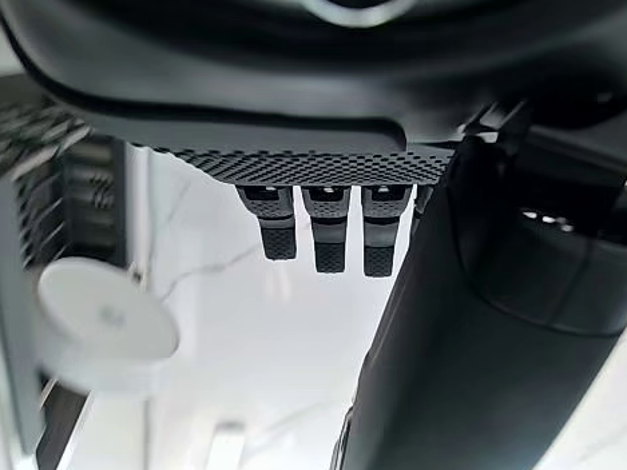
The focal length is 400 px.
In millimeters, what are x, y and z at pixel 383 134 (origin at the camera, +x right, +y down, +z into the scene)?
(11, -15, 63)

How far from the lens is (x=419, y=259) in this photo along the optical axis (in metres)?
0.064

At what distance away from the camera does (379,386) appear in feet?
0.233

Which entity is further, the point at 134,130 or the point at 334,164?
the point at 334,164

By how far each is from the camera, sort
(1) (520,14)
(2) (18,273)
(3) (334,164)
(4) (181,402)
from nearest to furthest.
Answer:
(1) (520,14), (3) (334,164), (2) (18,273), (4) (181,402)

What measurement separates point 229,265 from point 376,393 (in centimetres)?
74.2

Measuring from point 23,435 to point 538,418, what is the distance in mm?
358

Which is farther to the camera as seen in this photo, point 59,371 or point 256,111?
point 59,371

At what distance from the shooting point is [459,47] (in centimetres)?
4.8

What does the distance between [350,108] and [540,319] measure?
0.040m

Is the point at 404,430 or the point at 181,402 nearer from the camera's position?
the point at 404,430

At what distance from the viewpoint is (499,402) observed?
0.197ft

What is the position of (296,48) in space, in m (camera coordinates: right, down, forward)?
(-0.002, -0.023, 0.052)

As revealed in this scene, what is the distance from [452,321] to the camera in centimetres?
5.8

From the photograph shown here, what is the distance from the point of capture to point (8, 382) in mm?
277

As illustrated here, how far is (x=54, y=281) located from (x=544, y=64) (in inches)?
19.13

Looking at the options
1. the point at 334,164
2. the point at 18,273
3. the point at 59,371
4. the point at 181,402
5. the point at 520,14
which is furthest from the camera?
the point at 181,402

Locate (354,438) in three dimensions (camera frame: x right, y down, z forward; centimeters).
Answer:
(0.8, 4.2, 8.0)

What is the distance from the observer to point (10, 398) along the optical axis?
0.282 metres

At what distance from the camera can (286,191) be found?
0.468 feet

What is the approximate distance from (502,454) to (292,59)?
0.070m

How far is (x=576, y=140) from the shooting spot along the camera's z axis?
0.156 ft

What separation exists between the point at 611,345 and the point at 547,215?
2.1 centimetres
